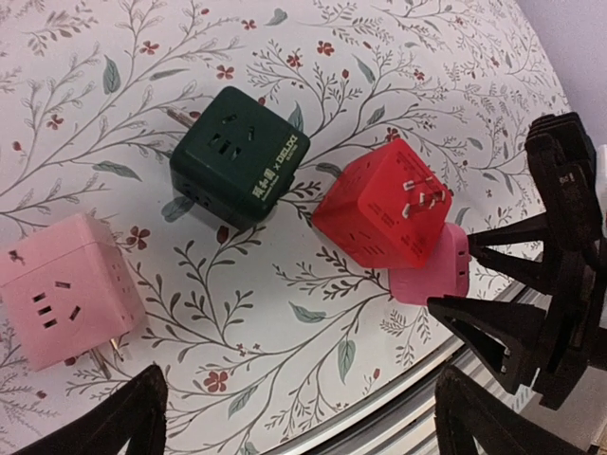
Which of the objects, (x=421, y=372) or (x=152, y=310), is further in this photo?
(x=421, y=372)

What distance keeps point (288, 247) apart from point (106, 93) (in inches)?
6.64

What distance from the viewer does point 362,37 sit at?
10.61 inches

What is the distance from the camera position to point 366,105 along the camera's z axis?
0.258m

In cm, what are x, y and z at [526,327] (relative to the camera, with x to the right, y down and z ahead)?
(10.7, 4.9, 12.2)

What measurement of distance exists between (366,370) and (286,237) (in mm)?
118

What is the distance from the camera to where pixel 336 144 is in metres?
0.241

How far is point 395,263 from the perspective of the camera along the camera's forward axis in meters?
0.192

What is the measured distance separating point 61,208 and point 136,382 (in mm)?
149

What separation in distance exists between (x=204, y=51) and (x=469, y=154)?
26.8 centimetres

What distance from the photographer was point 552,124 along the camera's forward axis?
0.096 meters

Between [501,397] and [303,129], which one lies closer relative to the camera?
[303,129]

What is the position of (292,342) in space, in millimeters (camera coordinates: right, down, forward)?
(-5, 81, 209)

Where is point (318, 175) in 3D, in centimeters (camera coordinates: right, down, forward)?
(1.3, -3.4, 23.2)

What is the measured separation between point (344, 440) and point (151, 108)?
0.938 feet

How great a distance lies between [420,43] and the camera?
11.79 inches

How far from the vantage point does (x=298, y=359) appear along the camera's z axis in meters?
0.209

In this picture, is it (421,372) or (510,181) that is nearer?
(421,372)

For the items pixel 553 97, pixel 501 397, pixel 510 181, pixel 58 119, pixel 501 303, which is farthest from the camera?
pixel 553 97

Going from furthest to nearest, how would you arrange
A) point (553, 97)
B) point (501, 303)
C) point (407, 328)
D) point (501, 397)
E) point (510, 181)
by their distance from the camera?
1. point (553, 97)
2. point (510, 181)
3. point (501, 397)
4. point (407, 328)
5. point (501, 303)

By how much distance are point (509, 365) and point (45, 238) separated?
23.9cm

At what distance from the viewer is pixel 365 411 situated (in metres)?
0.221

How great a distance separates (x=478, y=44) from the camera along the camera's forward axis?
1.140 feet
